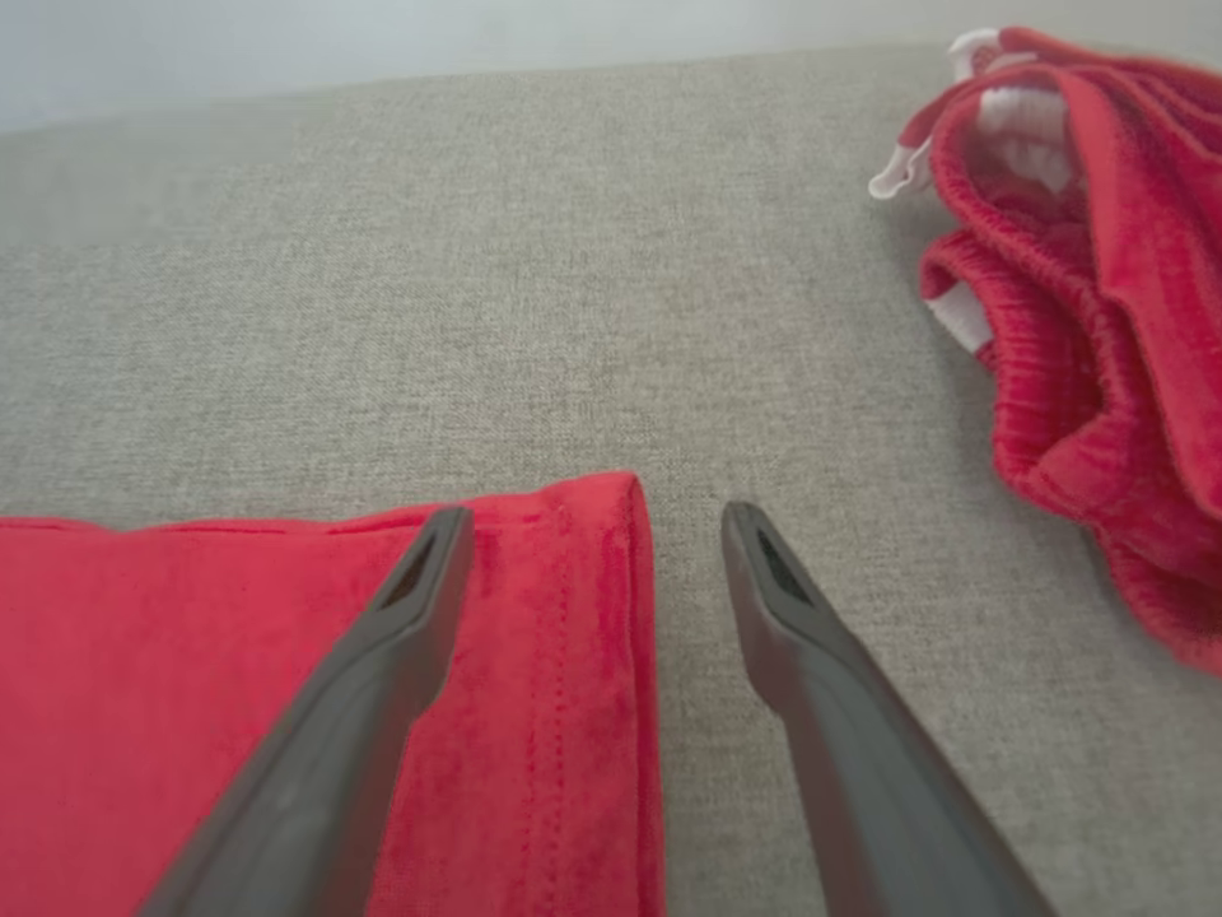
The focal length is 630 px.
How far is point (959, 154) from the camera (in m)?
0.131
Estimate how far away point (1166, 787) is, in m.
0.102
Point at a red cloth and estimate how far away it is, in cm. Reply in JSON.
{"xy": [1203, 284], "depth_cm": 9.6}
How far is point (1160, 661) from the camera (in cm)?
11.1
